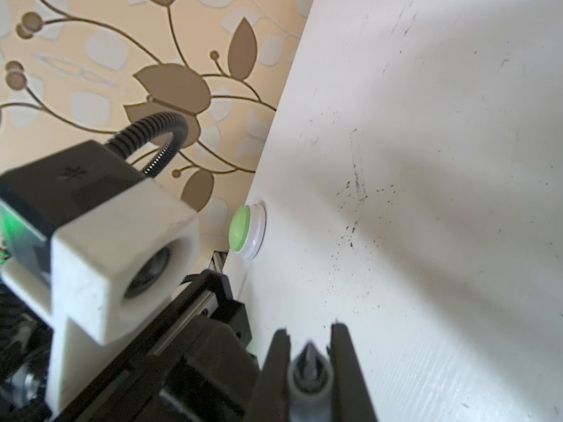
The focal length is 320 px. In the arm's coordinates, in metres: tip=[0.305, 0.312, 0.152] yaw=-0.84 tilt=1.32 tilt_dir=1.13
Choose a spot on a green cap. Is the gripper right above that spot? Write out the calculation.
Green cap: pixel (241, 217)
Where the gripper would land: (542, 370)
Error right in the picture ≈ -0.359 m
Error up in the picture ≈ 0.229 m
Picture right, in the arm's axes = (cos(yaw), sin(yaw)) = (cos(-0.84), sin(-0.84)) = (0.667, -0.745)
Picture up, in the arm's axes = (-sin(yaw), cos(yaw)) = (0.745, 0.667)
Move = error right · picture right + error up · picture up = -0.359 · (0.667, -0.745) + 0.229 · (0.745, 0.667) = (-0.069, 0.420) m
Goal = tip + move = (0.305, 0.312) + (-0.069, 0.420) = (0.236, 0.732) m
Length of the move = √((-0.069)² + 0.420²) = 0.426 m
Lined up (within 0.02 m)? 0.426 ≥ 0.02, so no
